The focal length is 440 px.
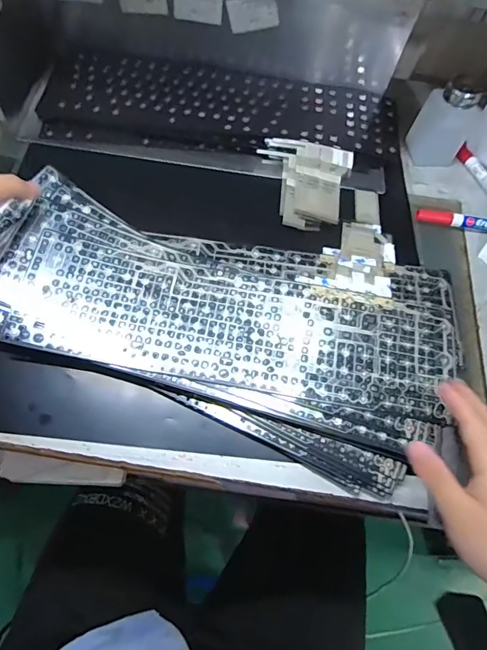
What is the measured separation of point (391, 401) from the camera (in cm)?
41.3

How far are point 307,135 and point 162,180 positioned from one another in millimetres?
193

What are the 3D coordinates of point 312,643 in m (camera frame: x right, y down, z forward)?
(0.085, 0.395, 0.543)

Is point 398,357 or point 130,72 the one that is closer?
point 398,357

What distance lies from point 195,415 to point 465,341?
30.1cm

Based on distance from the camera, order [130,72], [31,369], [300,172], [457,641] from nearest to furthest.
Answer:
[457,641] → [31,369] → [300,172] → [130,72]

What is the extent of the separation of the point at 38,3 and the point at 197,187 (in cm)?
30.1

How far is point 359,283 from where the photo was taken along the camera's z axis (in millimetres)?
464

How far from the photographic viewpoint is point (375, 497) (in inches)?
15.22

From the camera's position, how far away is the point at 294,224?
0.510 meters

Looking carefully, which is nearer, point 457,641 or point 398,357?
point 457,641

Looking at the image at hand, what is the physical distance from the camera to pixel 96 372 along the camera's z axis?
0.408m

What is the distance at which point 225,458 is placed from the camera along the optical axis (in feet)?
1.289

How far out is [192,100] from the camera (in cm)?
58.0

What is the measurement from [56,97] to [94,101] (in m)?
0.052

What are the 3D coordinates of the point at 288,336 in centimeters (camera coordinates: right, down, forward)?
(4.5, 1.1, 43.2)

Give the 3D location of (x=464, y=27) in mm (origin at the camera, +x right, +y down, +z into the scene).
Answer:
(324, -436, 651)

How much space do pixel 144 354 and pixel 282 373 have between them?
131mm

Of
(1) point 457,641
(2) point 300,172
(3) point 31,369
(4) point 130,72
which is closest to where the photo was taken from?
(1) point 457,641

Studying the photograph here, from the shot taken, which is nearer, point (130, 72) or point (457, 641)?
point (457, 641)

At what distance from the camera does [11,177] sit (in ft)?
1.281

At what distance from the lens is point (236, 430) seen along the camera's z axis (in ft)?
1.317

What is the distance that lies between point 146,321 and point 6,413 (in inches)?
5.86
